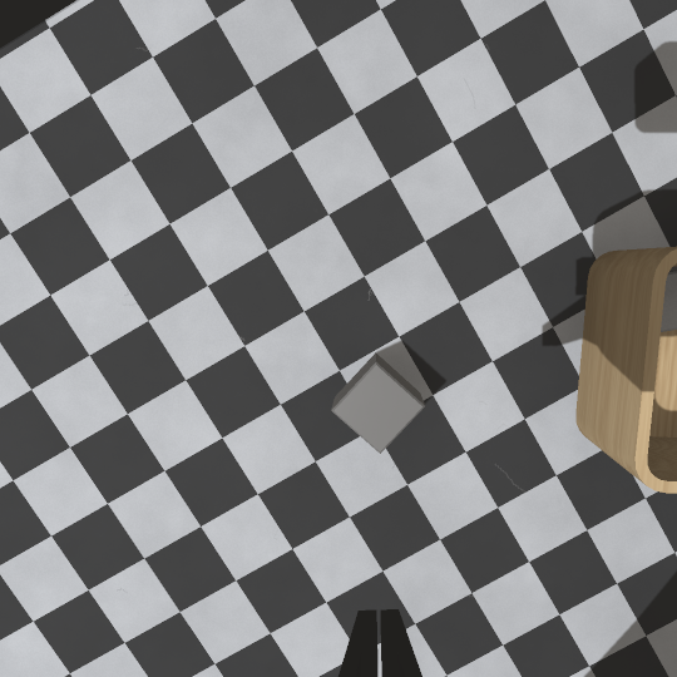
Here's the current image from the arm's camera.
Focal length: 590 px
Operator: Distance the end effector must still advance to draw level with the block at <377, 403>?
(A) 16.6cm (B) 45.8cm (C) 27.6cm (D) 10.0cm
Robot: A
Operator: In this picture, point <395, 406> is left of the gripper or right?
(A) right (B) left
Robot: A
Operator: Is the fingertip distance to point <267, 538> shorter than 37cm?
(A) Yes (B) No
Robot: A
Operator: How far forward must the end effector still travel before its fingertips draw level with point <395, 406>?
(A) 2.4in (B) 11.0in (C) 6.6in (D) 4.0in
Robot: C
